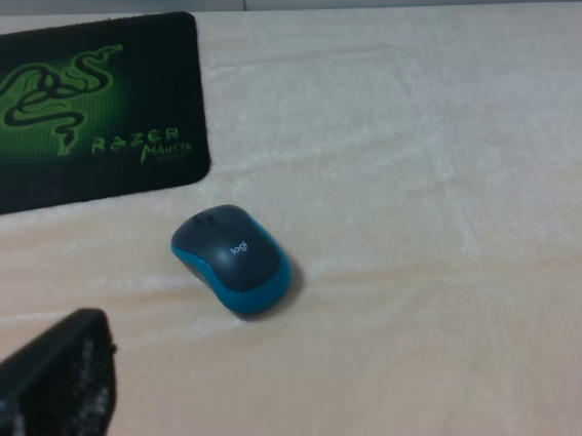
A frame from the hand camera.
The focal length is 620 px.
sideways offset of the mouse from fingertips:
Left by 0.07 metres.
remaining gripper advance to the mouse:
0.26 metres.
